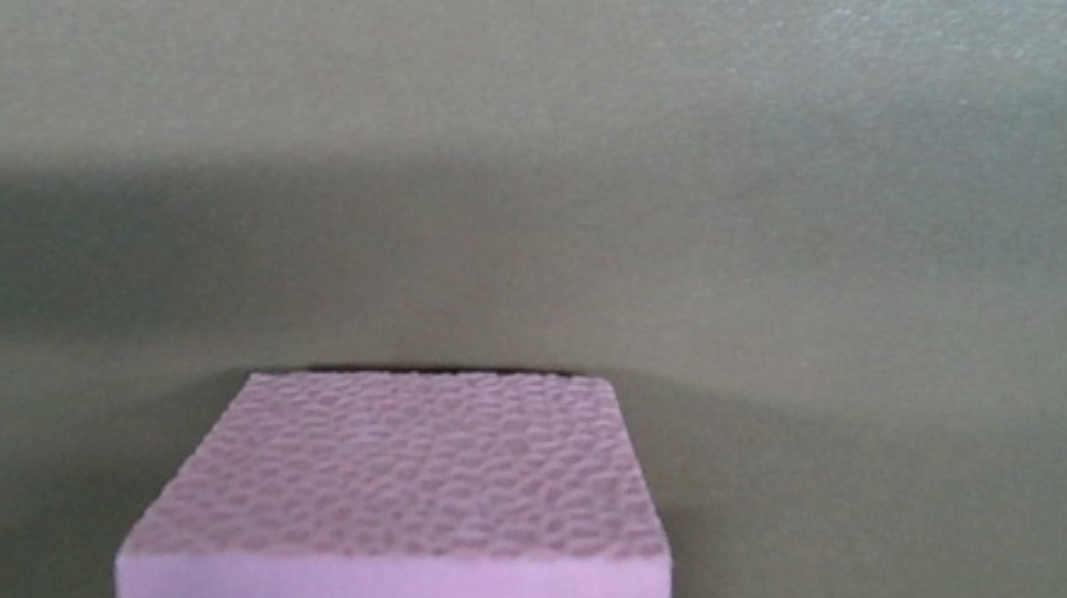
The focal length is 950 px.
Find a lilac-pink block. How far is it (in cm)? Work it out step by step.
Location: (418, 530)
Edges: (130, 533), (662, 533)
Apparent size = 662 − 130 = 532 px
True size ≈ 5.9 cm
Depth = focal length × true size / apparent size = 950 × 5.9 / 532 = 10.5 cm
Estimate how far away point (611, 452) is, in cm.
12.9
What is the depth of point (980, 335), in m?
0.161
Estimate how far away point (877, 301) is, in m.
0.162
